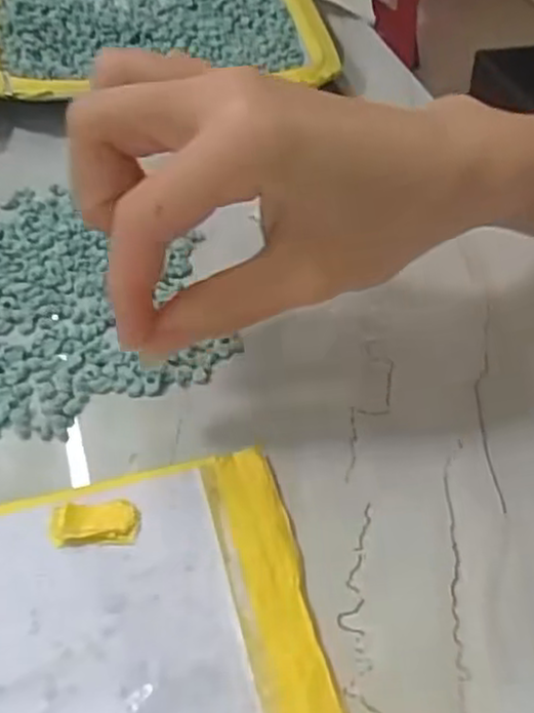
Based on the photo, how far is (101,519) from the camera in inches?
8.74

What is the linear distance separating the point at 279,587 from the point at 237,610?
0.014 metres

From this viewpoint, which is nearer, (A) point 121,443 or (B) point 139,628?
(B) point 139,628

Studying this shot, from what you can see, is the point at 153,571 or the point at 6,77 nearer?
the point at 153,571

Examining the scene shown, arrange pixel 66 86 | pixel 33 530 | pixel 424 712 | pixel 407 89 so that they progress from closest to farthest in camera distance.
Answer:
pixel 424 712, pixel 33 530, pixel 66 86, pixel 407 89

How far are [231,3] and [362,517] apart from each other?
335 millimetres

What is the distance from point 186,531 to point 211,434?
3.9cm

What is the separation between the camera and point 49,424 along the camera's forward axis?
250 millimetres

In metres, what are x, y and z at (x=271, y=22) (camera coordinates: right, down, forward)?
(0.003, -0.192, 0.427)

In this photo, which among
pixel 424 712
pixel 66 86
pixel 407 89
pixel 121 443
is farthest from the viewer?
pixel 407 89

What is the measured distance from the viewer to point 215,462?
0.784 ft

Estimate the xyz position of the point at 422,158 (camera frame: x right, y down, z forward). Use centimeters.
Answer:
(4.3, -5.5, 20.6)

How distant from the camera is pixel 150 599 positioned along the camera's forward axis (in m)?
0.209

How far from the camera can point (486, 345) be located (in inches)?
11.26

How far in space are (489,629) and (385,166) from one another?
131 mm

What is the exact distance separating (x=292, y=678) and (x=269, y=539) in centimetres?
4.0

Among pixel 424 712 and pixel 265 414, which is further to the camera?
pixel 265 414

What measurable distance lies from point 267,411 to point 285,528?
0.046m

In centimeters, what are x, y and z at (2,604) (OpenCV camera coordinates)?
(-7.1, 6.6, 20.7)

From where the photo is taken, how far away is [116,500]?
0.228 m

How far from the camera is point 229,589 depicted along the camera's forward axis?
0.212 meters

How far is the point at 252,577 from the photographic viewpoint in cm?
21.4

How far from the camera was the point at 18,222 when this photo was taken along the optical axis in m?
0.317
